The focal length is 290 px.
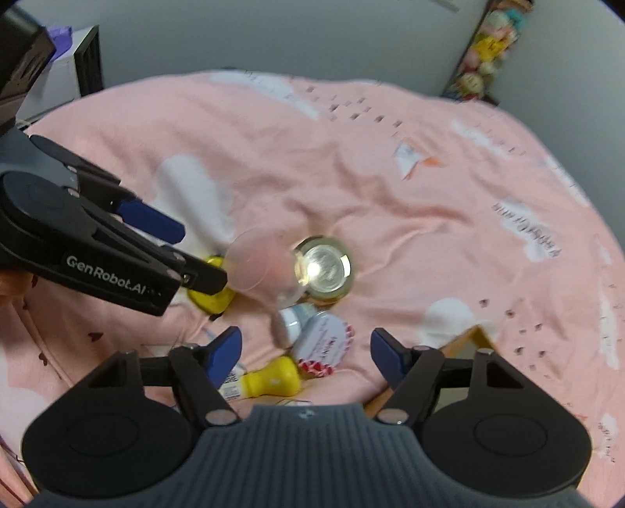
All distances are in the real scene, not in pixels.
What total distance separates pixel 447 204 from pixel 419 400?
408 millimetres

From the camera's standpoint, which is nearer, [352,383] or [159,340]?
[159,340]

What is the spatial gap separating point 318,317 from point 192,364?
7.39 inches

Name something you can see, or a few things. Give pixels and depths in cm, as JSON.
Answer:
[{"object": "small white jar", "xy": [291, 322], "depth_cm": 26.9}, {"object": "box", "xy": [468, 340], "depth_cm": 22.1}, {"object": "yellow bulb-shaped toy", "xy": [273, 377], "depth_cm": 25.2}, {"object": "round labelled lid", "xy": [326, 345], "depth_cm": 26.1}]

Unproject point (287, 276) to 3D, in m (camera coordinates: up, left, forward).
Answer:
(-0.012, 0.019, 0.270)

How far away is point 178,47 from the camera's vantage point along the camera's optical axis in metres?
0.860

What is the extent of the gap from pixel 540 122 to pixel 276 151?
202.5 centimetres

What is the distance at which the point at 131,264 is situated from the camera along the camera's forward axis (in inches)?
3.70

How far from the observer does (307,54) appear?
116.8 cm

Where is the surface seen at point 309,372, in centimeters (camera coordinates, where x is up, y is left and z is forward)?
(-10.1, -0.2, 25.9)

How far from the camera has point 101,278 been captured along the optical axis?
0.086 metres

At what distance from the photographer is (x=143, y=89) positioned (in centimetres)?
24.3

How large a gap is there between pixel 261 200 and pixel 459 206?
31.4 cm

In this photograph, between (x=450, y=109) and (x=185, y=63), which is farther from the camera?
(x=185, y=63)

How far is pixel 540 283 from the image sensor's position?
393 millimetres

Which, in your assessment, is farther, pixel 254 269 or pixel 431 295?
pixel 431 295

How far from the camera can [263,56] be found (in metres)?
1.091

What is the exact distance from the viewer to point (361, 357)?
277mm
